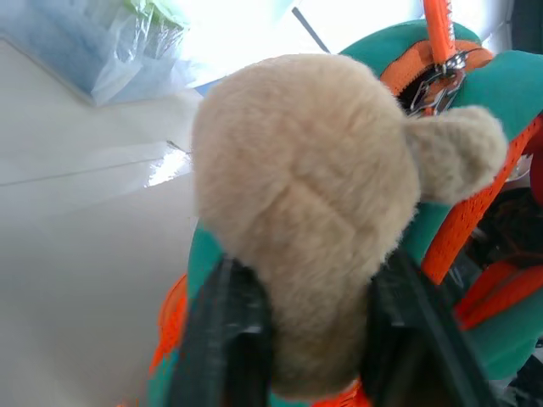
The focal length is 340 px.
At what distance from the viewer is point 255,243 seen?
0.211ft

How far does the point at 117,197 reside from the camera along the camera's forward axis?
300 mm

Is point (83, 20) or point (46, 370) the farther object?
point (83, 20)

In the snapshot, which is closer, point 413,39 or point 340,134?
point 340,134

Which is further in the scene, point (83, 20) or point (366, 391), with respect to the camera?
point (83, 20)

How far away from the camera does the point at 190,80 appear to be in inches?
21.85

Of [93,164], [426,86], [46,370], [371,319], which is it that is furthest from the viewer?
[93,164]

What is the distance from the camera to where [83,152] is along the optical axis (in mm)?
314

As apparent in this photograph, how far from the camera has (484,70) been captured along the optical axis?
100 mm

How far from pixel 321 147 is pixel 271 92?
16 millimetres

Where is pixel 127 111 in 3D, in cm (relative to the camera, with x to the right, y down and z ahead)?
(-18.3, -11.9, 42.4)

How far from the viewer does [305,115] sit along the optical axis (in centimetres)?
6.5

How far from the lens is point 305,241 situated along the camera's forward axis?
0.201ft

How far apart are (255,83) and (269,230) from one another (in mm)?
31

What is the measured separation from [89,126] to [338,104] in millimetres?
356

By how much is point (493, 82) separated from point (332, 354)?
8.9 cm

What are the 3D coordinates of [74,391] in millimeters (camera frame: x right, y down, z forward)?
(-101, 96, 169)

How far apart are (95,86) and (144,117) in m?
0.08

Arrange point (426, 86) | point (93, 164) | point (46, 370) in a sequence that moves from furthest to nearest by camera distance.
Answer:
1. point (93, 164)
2. point (46, 370)
3. point (426, 86)

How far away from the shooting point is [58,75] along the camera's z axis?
14.39 inches

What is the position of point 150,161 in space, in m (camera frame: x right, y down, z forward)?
(-0.138, -0.049, 0.381)

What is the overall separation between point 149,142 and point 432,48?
0.37 m

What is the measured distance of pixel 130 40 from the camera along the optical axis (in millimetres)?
360
